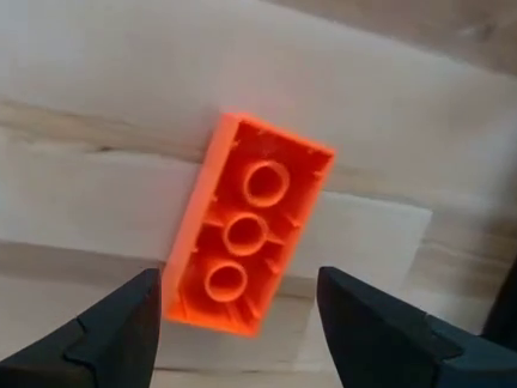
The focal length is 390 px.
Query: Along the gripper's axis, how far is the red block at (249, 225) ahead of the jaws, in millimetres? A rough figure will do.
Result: 18
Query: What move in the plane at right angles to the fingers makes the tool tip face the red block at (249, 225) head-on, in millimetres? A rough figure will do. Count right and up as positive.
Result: 3, 10
